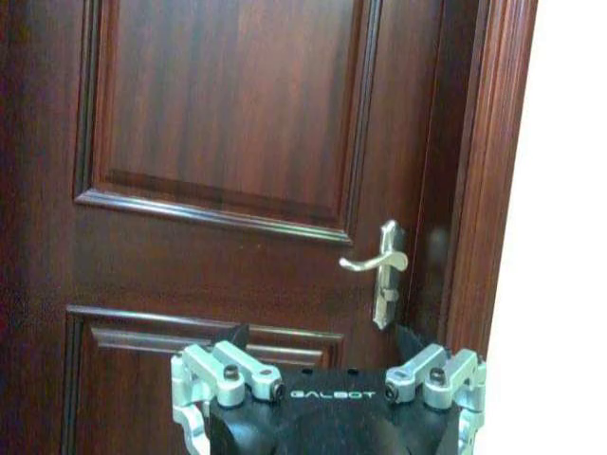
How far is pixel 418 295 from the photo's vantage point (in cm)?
51.3

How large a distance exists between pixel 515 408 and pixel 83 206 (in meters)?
0.708

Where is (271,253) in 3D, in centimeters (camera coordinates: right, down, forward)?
(-5.8, 2.7, 50.8)

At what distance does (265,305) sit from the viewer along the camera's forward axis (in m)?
0.512

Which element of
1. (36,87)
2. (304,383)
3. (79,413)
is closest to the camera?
(304,383)

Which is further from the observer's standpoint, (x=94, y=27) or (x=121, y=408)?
(x=121, y=408)

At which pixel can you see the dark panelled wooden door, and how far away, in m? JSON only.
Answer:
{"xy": [218, 142], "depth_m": 0.487}

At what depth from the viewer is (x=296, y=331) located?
1.715 feet

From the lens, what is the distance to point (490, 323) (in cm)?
44.3

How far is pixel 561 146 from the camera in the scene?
0.476 metres

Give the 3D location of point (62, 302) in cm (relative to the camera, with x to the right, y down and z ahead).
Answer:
(-36.8, 8.1, 46.5)

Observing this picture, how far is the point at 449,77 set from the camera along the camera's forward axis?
49.3cm

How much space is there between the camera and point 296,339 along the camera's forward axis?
52.4cm

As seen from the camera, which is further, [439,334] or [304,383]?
[439,334]

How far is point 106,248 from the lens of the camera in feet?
1.541

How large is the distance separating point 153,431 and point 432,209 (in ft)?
1.727

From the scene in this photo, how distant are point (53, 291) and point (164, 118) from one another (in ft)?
0.836

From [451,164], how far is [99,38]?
540 mm
